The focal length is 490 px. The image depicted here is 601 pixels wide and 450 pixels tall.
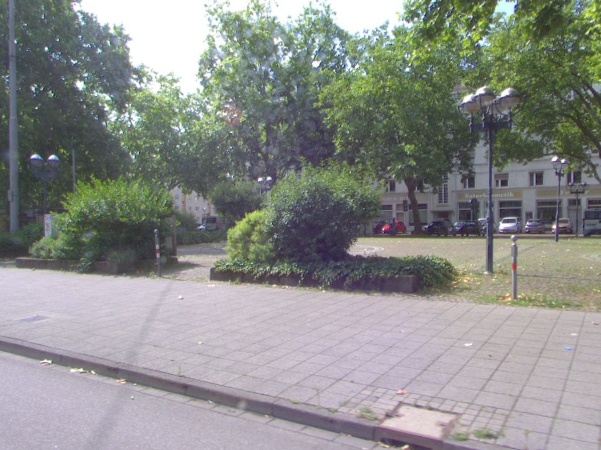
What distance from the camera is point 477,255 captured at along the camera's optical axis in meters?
15.5

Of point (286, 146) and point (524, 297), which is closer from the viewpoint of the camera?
point (524, 297)

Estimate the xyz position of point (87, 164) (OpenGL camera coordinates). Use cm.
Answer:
(-1532, 415, -3596)

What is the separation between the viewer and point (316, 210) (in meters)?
9.83

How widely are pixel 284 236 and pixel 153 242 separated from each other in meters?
5.43

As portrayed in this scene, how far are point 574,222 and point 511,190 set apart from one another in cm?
738

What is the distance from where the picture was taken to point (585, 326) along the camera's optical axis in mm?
6104

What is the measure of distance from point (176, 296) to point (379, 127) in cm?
2819

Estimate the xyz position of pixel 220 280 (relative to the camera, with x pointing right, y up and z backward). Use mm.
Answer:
(-1772, -1196, -11040)

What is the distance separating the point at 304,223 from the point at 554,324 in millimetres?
4996

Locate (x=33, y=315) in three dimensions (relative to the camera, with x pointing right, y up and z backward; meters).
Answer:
(-4.21, -1.37, -7.90)

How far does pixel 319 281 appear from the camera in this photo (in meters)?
9.65

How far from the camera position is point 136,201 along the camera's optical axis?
551 inches

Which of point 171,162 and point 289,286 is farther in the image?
point 171,162

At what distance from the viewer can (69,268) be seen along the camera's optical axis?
46.3 ft

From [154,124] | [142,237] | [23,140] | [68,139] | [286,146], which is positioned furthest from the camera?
[154,124]

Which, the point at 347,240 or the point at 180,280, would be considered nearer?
the point at 347,240

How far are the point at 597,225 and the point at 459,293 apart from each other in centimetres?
3491

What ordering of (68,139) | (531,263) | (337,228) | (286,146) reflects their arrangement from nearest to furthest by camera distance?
1. (337,228)
2. (531,263)
3. (68,139)
4. (286,146)

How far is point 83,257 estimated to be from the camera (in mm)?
13998

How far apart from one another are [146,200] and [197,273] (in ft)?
11.7

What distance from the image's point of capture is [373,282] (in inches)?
355

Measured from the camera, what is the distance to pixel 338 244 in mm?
10313
